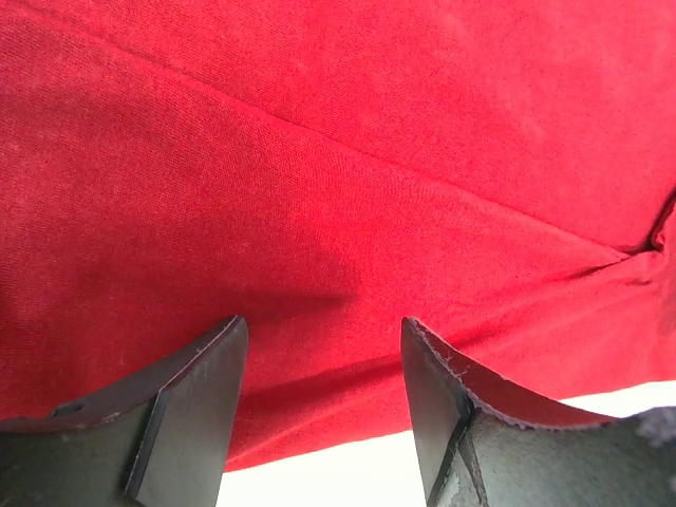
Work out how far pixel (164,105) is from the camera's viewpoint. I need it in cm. Pixel (164,105) sits about 11.4cm away.
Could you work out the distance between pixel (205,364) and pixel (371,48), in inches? I get 4.5in.
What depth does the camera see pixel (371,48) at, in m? I'd estimate 0.140m.
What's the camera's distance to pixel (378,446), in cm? Close to 21.7cm.
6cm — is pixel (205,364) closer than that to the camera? No.
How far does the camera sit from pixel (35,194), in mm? It's about 106mm away.
